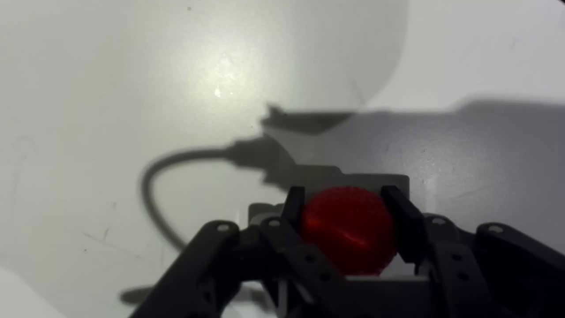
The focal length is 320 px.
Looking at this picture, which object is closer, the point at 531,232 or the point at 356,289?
the point at 356,289

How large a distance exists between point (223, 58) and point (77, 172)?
0.326 feet

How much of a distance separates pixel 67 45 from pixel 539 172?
0.248 m

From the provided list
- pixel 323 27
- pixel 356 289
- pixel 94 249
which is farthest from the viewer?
pixel 94 249

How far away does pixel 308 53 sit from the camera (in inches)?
6.33

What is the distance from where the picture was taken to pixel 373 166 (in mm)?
169

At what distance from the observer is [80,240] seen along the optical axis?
0.180 m

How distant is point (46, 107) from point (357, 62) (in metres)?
0.162

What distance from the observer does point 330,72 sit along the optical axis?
0.162 m

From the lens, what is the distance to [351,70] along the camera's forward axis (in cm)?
16.1

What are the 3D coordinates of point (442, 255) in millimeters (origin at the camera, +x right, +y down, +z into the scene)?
(48, 28, 97)

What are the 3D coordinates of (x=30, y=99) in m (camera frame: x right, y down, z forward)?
(-0.131, -0.032, 0.168)

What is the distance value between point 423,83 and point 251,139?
91mm

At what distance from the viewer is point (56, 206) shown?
177mm

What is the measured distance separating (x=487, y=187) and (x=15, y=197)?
0.828 feet

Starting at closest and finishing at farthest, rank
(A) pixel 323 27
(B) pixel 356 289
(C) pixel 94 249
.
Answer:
(B) pixel 356 289 → (A) pixel 323 27 → (C) pixel 94 249

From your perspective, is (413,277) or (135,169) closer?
(413,277)

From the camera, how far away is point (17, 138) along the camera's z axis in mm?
171

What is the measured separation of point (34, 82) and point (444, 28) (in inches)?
8.17

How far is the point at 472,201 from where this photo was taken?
0.170 m

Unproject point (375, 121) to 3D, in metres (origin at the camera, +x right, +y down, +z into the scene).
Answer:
(0.047, -0.020, 0.165)

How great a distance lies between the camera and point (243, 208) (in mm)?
175
